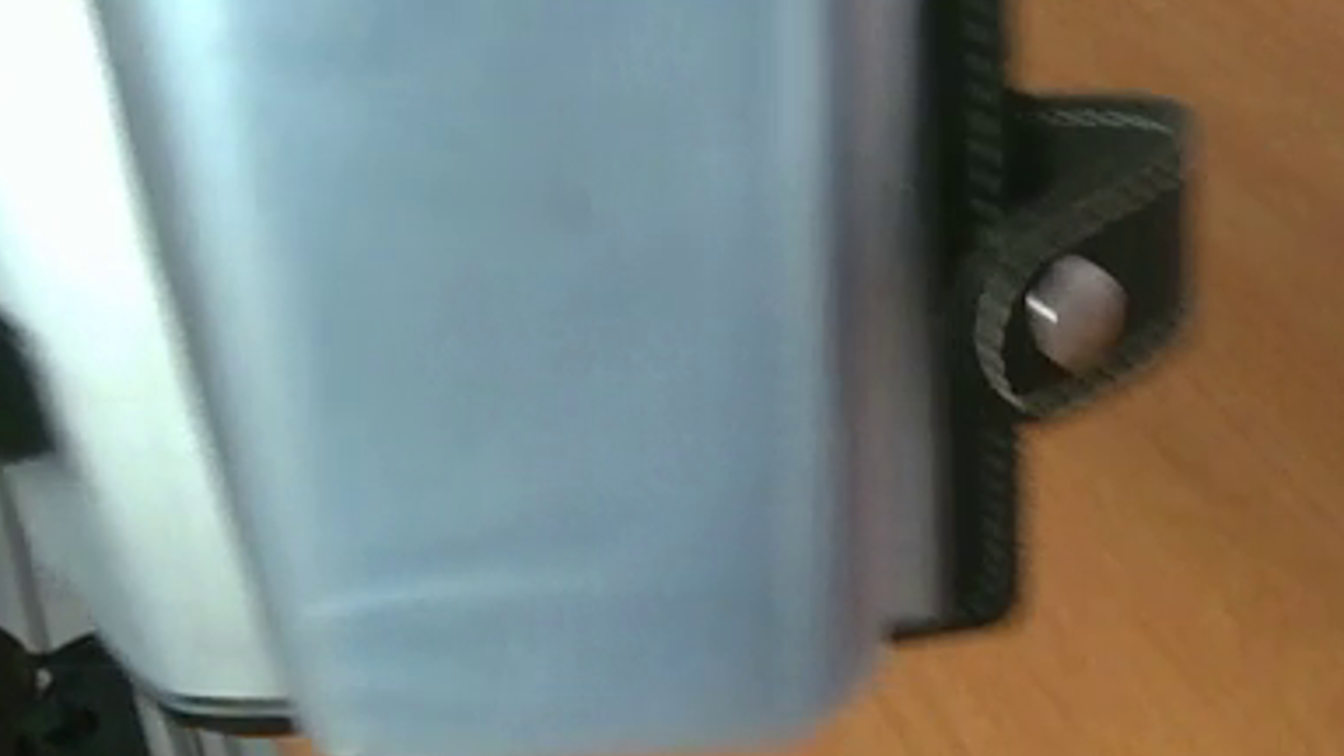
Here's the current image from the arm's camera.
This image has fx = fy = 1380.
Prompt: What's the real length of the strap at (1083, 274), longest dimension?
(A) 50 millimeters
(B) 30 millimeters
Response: B

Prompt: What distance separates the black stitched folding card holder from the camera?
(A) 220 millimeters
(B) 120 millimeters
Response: B

